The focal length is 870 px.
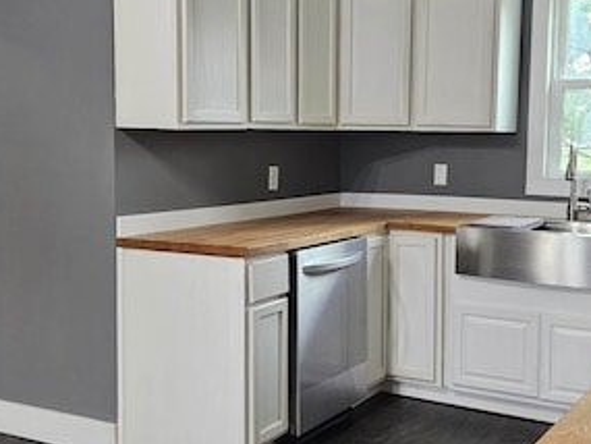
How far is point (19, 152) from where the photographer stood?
3.73m

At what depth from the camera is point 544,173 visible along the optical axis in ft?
14.2

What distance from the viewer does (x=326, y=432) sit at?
3.77m

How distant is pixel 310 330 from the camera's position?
3.55 meters

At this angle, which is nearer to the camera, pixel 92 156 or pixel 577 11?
pixel 92 156

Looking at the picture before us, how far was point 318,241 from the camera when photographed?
354 centimetres

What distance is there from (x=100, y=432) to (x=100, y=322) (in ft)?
1.46

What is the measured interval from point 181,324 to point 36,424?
0.89 metres

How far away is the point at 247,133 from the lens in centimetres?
415

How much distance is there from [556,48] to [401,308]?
1.53 metres

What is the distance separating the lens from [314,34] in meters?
4.08

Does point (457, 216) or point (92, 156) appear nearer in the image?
point (92, 156)

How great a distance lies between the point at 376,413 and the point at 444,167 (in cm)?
140

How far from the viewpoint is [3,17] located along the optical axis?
372 centimetres

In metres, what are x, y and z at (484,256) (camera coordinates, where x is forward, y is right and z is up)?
(3.84, 0.85, -0.15)

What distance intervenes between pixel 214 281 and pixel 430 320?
1.24 meters

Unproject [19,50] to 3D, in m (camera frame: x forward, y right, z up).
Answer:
(3.69, -1.12, 0.70)

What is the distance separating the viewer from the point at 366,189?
4.90 metres

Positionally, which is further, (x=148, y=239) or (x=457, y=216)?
(x=457, y=216)

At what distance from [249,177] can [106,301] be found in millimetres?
985

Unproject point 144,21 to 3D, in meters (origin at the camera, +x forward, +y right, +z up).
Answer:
(3.34, -0.56, 0.75)
